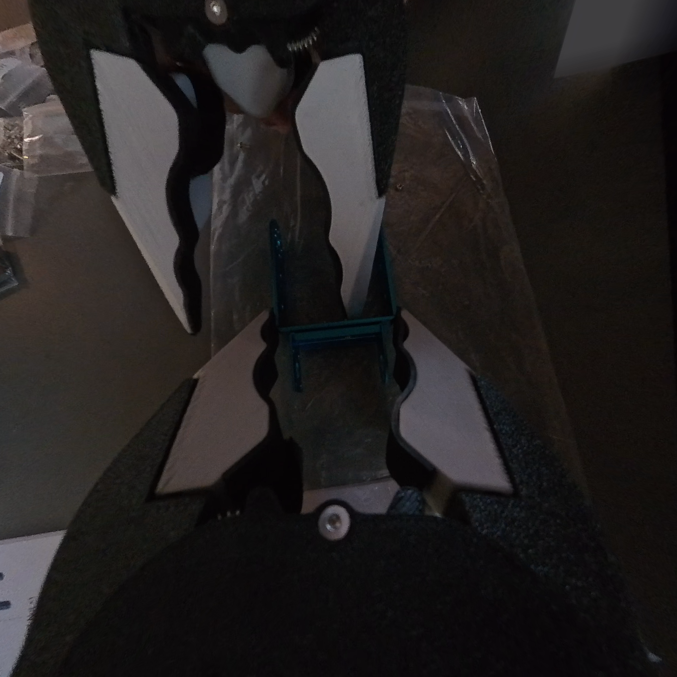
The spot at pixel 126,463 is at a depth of 7 cm.
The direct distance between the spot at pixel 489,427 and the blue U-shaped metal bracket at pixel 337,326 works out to 7 cm.
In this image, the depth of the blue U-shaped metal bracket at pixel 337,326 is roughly 13 cm.
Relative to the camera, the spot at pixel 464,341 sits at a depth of 15 cm.
